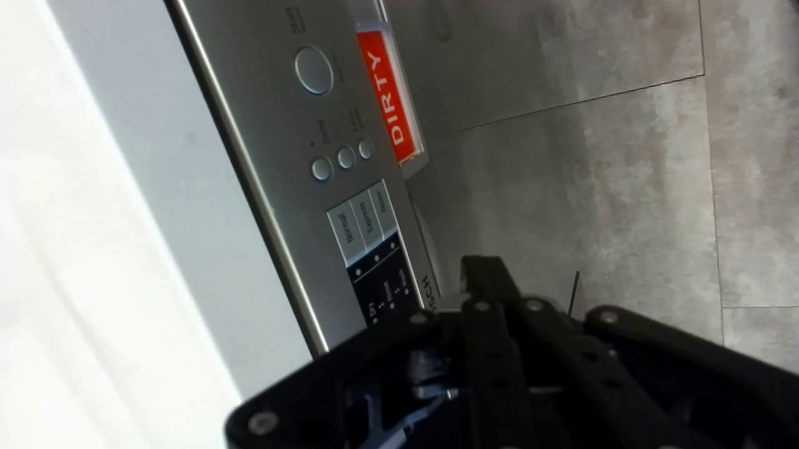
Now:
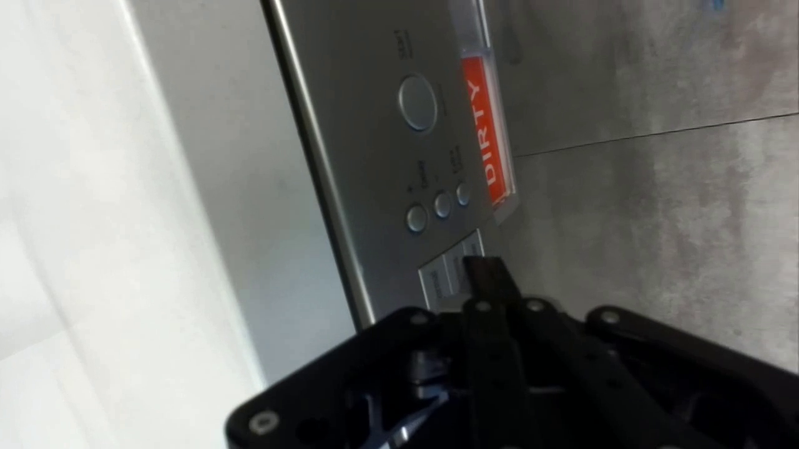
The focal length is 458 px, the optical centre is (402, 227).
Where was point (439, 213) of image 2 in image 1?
[343, 165]
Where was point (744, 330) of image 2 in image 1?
[673, 277]
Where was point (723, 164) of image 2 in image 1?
[643, 126]
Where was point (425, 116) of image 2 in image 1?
[322, 82]
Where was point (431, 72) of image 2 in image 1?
[325, 44]
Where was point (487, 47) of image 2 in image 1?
[385, 22]
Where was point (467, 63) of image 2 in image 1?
[366, 36]
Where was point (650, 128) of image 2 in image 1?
[578, 96]
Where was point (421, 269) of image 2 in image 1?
[328, 212]
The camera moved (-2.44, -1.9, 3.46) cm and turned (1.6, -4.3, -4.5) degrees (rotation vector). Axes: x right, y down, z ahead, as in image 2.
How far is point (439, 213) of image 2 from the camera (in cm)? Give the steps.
Same point in image 1: (343, 165)
Lens distortion: small
Corrected for the turn = (343, 165) rotated by (-1.6, 4.3, 4.5) degrees = (382, 175)
Disparity in x = 382 − 439 = -57 px
Pixels from centre = 382 − 402 = -20 px
Depth = (focal length × move right − pixels from centre × move ahead) ÷ disparity = (458 × (-2.44) − (-20) × 3.46) ÷ (-57) = (-1117.52 − (-69.2)) ÷ (-57) = -1048.32 ÷ (-57) = 18.4 cm
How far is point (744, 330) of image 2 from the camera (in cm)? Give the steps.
Same point in image 1: (673, 277)
Lens distortion: small
Corrected for the turn = (673, 277) rotated by (-1.6, 4.3, 4.5) degrees = (717, 316)
Disparity in x = 717 − 744 = -27 px
Pixels from centre = 717 − 402 = 315 px
Depth = (focal length × move right − pixels from centre × move ahead) ÷ disparity = (458 × (-2.44) − 315 × 3.46) ÷ (-27) = (-1117.52 − 1089.9) ÷ (-27) = -2207.42 ÷ (-27) = 81.8 cm
